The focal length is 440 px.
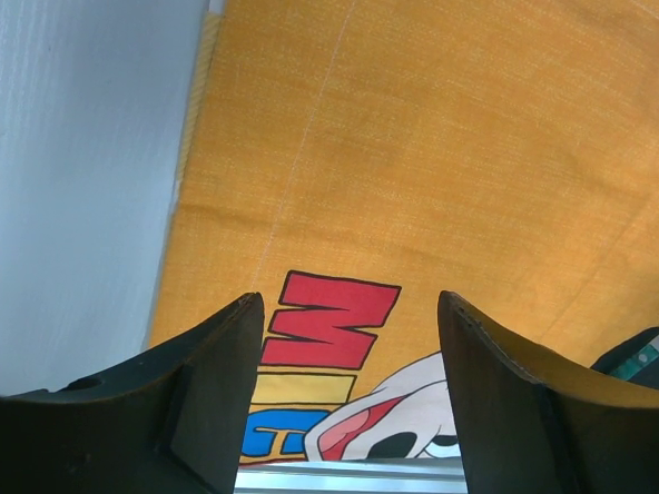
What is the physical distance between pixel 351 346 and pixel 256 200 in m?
0.127

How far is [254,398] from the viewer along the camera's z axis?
11.76 inches

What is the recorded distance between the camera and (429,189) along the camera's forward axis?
0.782 feet

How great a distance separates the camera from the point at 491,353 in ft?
0.298

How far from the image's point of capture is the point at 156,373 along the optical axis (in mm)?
82

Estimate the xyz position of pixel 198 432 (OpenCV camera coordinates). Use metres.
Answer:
(-0.027, 0.038, 0.090)

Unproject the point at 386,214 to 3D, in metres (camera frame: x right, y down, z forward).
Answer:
(0.032, -0.018, 0.241)

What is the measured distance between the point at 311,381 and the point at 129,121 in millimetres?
200

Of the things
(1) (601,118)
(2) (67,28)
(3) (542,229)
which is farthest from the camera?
(3) (542,229)

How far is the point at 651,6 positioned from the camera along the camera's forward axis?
0.209m

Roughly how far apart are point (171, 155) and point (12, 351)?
0.467 feet

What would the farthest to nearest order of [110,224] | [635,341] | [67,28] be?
1. [635,341]
2. [110,224]
3. [67,28]

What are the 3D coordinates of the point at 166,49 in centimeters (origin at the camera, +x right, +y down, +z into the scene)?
(-6.5, -7.9, 17.5)

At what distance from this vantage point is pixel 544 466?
6.6 cm

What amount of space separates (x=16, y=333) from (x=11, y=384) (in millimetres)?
38

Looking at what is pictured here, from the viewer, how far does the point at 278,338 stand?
273 mm

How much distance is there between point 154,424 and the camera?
0.233ft

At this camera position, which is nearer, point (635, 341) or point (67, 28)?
point (67, 28)

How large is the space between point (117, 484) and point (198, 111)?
0.521ft

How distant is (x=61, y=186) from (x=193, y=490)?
0.525 feet

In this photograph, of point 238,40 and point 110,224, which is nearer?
point 238,40

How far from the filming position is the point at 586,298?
1.055 feet

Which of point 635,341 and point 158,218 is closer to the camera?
point 158,218
